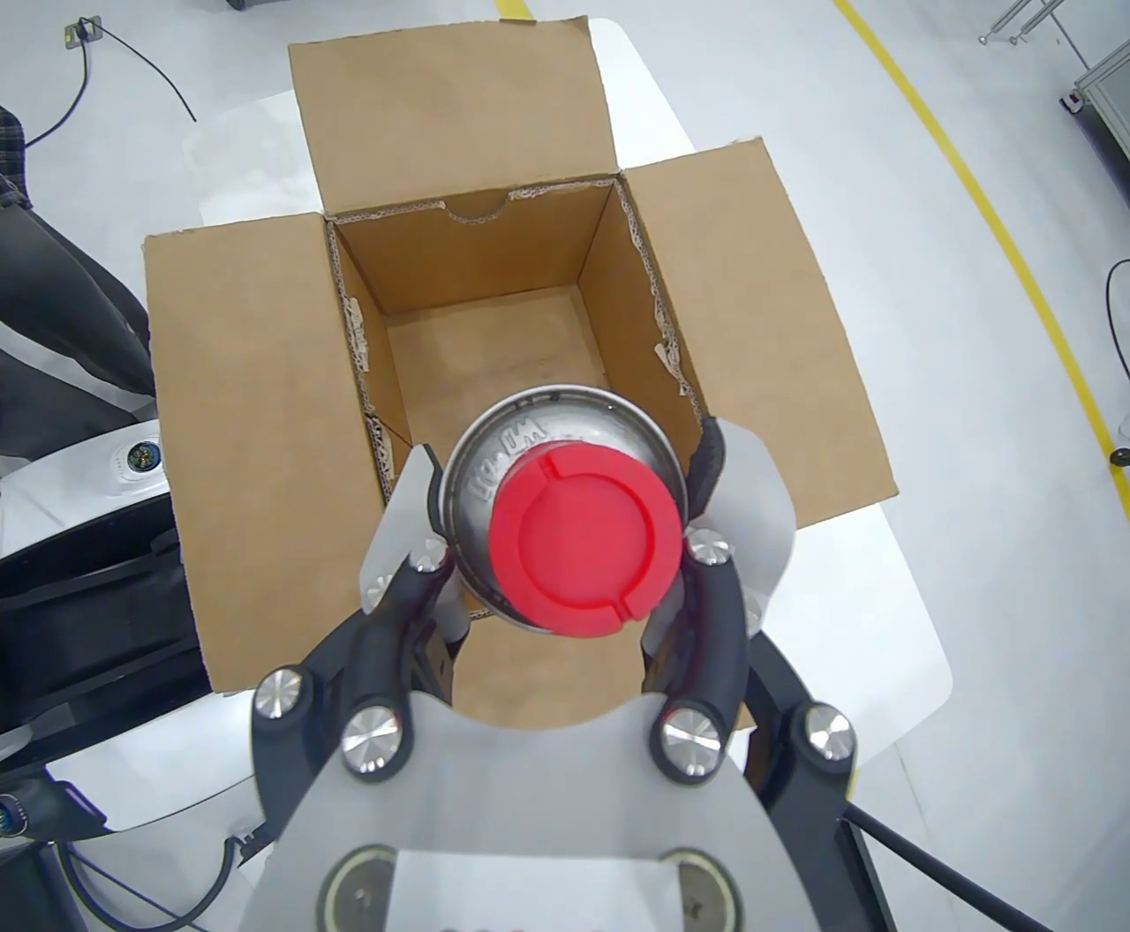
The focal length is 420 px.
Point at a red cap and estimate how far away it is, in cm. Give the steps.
Pixel: (586, 529)
Endpoints: (567, 634), (603, 446)
Apparent size = √((603 − 567)² + (634 − 446)²) = 191 px
Real size ≈ 3.2 cm
Distance = focal length × real size / apparent size = 420 × 3.2 / 191 = 7.0 cm
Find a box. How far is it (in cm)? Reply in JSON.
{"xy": [480, 257], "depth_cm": 38.5}
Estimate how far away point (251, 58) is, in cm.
111.6
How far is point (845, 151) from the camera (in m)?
1.431
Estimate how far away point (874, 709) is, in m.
0.451
